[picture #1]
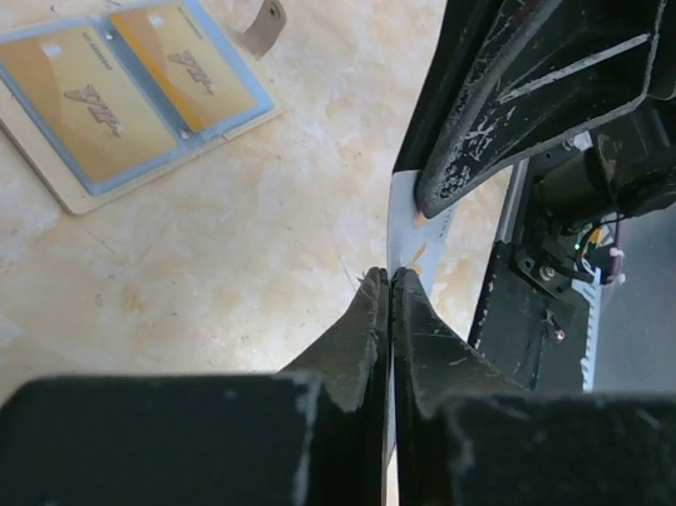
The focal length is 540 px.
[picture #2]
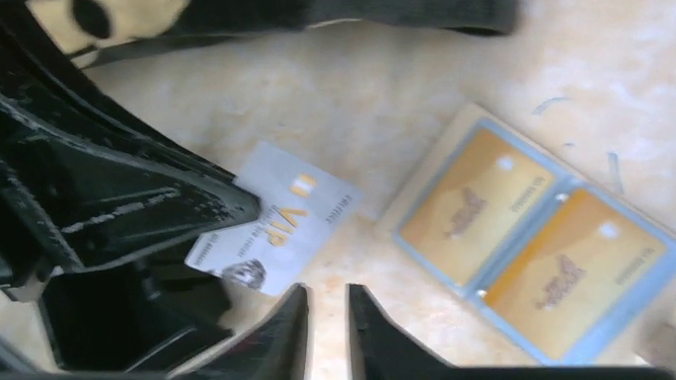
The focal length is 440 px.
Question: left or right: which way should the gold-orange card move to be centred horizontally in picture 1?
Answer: right

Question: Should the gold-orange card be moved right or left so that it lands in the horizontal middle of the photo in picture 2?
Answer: left

